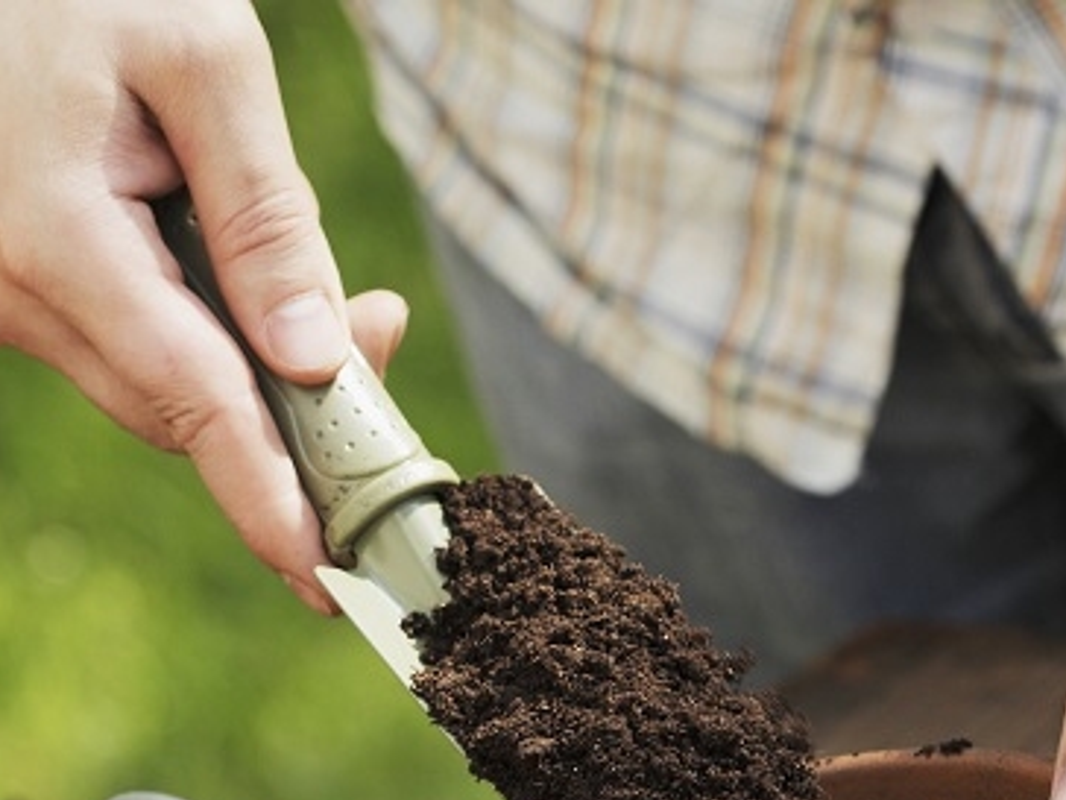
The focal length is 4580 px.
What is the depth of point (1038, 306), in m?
1.44
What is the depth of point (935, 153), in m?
1.42
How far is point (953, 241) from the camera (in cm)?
146.2
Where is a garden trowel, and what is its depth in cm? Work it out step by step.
Position in the image: (349, 473)
Endpoints: (185, 191), (420, 666)
Size in the image = sqrt((420 - 185)^2 + (666 - 191)^2) = 530 px
Actual size: about 13.1 cm
Depth = focal length * actual size / size in the image = 4580 * 13.1 / 530 = 113.2 cm
